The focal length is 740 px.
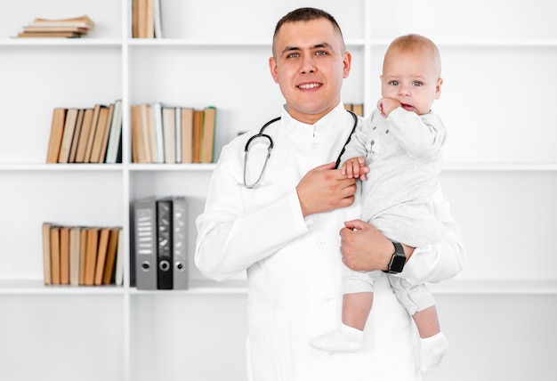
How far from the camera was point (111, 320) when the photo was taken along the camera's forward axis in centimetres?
343

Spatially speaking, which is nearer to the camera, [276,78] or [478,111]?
[276,78]

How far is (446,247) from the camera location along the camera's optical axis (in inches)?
68.1

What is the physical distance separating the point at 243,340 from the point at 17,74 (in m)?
1.60

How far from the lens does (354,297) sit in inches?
67.2

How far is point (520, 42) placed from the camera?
311 centimetres

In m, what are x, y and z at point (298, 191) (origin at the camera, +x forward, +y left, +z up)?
(1.72, -0.05, 0.00)

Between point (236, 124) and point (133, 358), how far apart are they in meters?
1.16

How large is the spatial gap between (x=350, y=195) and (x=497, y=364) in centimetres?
204

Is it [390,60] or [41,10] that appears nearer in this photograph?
[390,60]

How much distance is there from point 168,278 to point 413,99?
1689 millimetres

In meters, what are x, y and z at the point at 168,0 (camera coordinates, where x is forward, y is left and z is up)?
(3.34, 0.49, 0.85)

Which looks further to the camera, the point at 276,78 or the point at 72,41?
the point at 72,41

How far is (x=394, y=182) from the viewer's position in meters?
1.74

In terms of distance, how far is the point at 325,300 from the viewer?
5.79 feet

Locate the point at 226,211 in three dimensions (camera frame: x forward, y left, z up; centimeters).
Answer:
(183, 13, -5)

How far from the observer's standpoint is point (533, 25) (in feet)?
11.0

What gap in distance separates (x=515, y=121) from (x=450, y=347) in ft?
3.52

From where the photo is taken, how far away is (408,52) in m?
1.77

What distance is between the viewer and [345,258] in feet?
5.60

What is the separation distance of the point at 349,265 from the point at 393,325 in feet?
0.68
